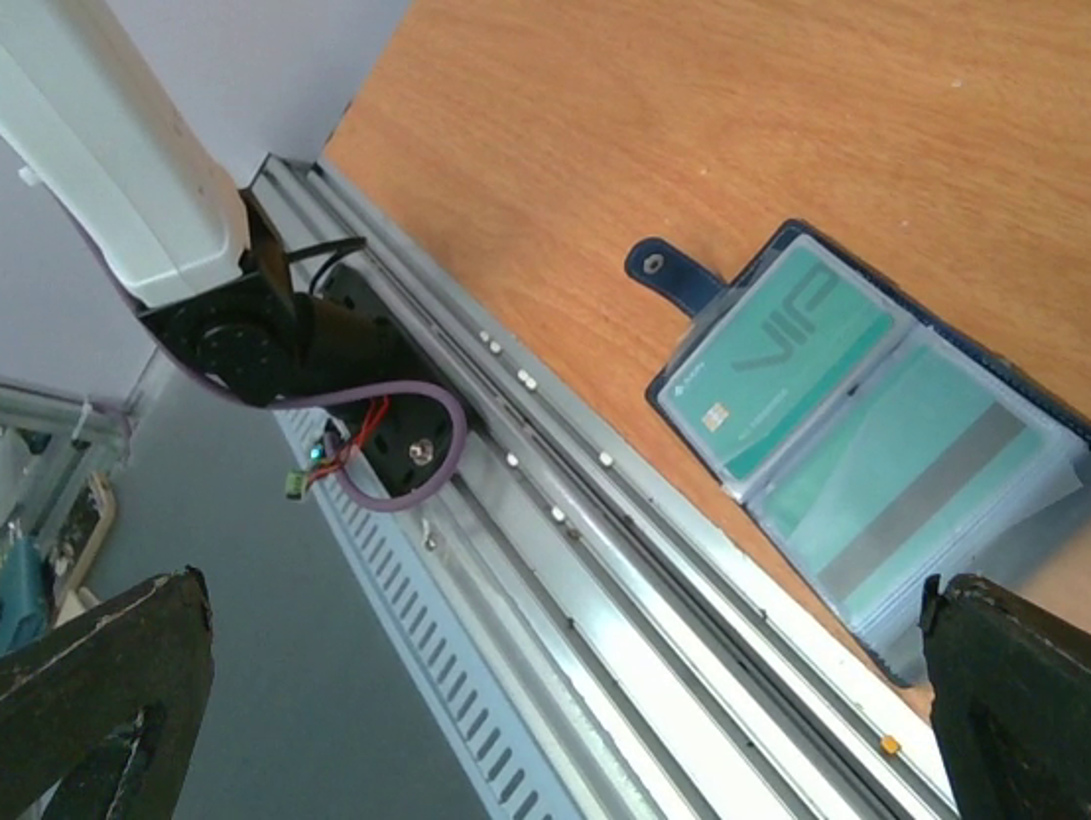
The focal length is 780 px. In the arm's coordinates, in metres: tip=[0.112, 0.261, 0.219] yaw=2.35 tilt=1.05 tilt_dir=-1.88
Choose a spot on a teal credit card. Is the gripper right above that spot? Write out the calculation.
Teal credit card: at (808, 328)
Going straight down, the gripper lands at: (981, 662)
Gap right in the picture: about -0.035 m
Gap up in the picture: about 0.122 m
Picture right, in the arm's axes = (cos(yaw), sin(yaw)) = (cos(2.35), sin(2.35)) = (-0.703, 0.711)
Picture up, in the arm's axes = (-sin(yaw), cos(yaw)) = (-0.711, -0.703)
Move = gap right * picture right + gap up * picture up = -0.035 * (-0.703, 0.711) + 0.122 * (-0.711, -0.703) = (-0.062, -0.111) m
Target = tip + move = (0.112, 0.261) + (-0.062, -0.111) = (0.050, 0.150) m
Length of the move = sqrt((-0.062)^2 + (-0.111)^2) = 0.127 m
Lined up (within 0.02 m)? 0.127 >= 0.02, so no
